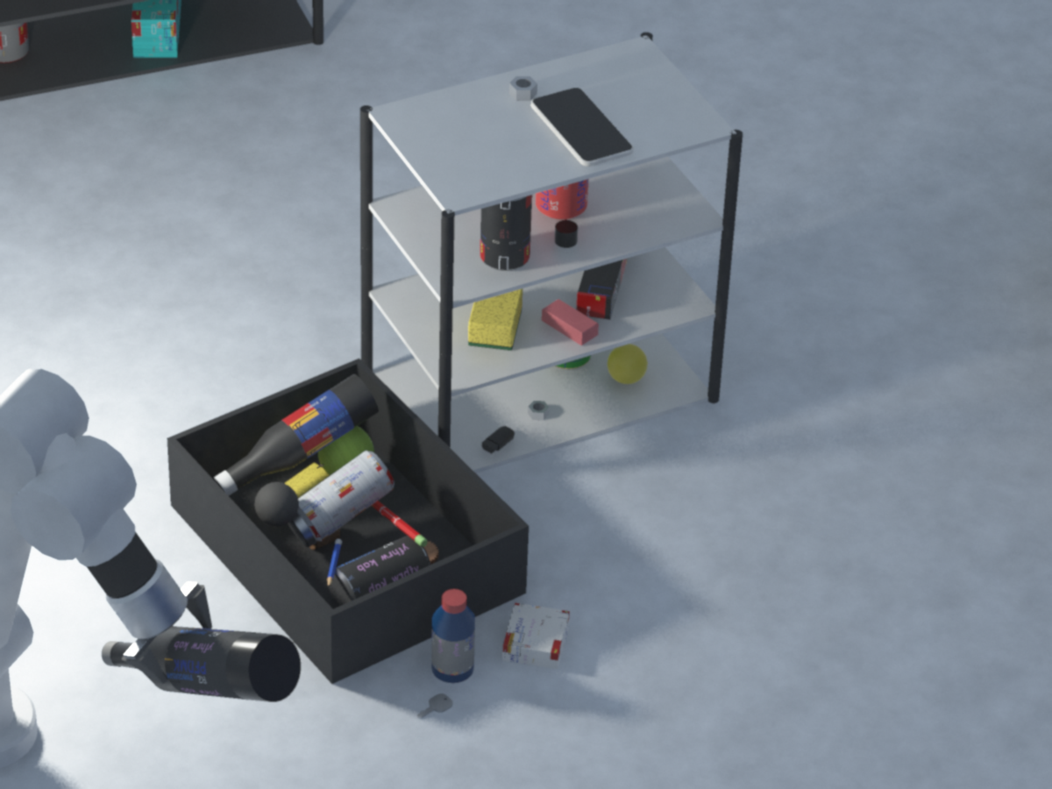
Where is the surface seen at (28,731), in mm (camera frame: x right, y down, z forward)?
(-608, 412, 3967)

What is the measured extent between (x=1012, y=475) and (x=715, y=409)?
42.0cm

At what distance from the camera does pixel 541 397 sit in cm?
451.5

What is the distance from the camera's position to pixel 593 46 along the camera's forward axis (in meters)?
5.190

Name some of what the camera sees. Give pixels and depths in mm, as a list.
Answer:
- pencil [400, 523]: 4214 mm
- nut [538, 410]: 4472 mm

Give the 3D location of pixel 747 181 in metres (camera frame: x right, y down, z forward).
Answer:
(0.336, -0.323, 4.924)

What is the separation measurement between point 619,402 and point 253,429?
526 mm

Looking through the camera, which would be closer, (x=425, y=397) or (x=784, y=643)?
(x=784, y=643)

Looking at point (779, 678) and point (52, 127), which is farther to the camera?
point (52, 127)

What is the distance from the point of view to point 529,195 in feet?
13.717

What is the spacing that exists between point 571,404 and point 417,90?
0.791 metres

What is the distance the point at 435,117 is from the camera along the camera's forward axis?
4.245 meters

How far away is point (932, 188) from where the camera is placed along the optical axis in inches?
193.88

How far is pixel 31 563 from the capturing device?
4.241 m

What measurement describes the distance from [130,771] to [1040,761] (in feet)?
3.685

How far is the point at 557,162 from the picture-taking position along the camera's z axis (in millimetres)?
4176

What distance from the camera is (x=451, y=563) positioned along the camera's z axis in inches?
161.21

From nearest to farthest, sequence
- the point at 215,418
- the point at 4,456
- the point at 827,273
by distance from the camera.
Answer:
the point at 4,456, the point at 215,418, the point at 827,273
